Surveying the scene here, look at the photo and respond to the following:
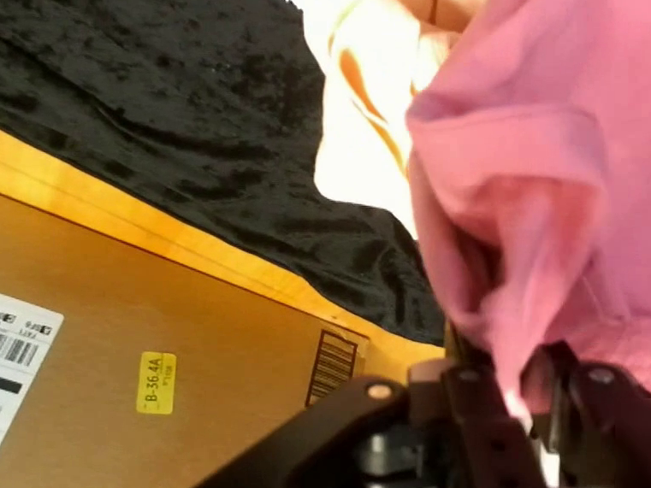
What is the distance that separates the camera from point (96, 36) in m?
0.38

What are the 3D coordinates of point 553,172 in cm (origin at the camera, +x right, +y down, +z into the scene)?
(5.1, -1.6, 13.6)

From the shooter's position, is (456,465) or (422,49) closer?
(456,465)

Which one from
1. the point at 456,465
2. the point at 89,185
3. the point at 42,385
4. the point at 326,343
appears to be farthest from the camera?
the point at 326,343

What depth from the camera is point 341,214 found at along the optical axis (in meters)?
0.45

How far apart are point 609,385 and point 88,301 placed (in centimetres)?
44.9

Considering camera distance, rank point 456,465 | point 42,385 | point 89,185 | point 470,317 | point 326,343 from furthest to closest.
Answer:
1. point 326,343
2. point 89,185
3. point 42,385
4. point 470,317
5. point 456,465

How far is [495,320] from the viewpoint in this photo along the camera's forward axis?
0.13 metres

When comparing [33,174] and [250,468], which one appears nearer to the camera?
[250,468]

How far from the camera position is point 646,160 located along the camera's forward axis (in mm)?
173

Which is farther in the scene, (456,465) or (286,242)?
(286,242)

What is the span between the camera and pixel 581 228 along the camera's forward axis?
13.4 centimetres

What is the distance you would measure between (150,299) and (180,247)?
4.9 centimetres

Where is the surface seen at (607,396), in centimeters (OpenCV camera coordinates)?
(5.4, 2.9, 11.5)

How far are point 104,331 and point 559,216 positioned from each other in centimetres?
42.6

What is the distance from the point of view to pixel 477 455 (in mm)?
92

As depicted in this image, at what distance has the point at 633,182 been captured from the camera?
0.563ft

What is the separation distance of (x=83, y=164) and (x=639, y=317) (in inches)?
15.99

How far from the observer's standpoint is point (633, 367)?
0.15 meters

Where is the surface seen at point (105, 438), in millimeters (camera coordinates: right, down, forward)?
(-154, 138, 456)

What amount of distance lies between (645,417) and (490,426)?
0.090 feet

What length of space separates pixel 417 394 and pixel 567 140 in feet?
0.21

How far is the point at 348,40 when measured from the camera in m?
0.23
